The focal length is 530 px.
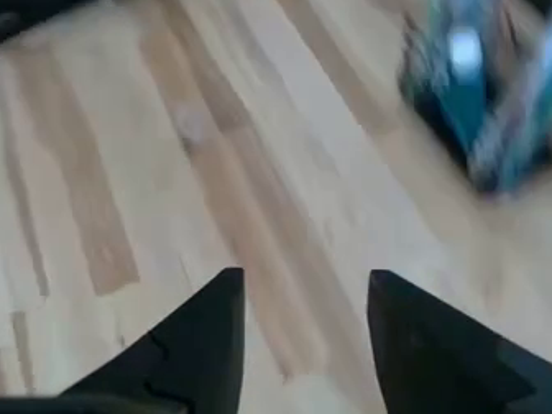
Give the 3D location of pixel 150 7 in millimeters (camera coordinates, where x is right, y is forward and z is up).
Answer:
(-162, 673, 257)

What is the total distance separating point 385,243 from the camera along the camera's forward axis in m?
0.491

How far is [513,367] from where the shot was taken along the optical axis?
0.067 m

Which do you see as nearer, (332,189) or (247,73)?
(332,189)

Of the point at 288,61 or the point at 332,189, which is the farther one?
the point at 288,61

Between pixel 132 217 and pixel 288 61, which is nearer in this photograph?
pixel 132 217

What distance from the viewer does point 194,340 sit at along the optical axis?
0.072 meters

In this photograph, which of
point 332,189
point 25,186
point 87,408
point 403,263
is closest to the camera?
point 87,408

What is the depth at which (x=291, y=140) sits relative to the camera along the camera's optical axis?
55.4 cm

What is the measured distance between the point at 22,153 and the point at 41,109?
6.2 centimetres

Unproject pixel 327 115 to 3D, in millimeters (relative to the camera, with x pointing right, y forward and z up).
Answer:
(54, 561, 96)

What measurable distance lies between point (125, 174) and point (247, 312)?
0.205 meters

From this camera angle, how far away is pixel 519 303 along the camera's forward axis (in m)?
0.452

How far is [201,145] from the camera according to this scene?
0.568 meters

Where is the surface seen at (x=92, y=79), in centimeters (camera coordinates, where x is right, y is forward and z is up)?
(-22.2, 63.3, 15.4)

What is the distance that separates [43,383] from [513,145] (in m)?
0.458

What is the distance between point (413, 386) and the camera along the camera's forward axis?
0.271ft

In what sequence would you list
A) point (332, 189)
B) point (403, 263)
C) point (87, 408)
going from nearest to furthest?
1. point (87, 408)
2. point (403, 263)
3. point (332, 189)

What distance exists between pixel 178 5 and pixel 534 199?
18.58 inches

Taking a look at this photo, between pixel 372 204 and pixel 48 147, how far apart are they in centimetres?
36.7

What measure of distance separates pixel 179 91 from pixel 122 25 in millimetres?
143

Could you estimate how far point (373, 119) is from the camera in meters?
0.552

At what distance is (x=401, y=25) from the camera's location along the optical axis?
1.970ft
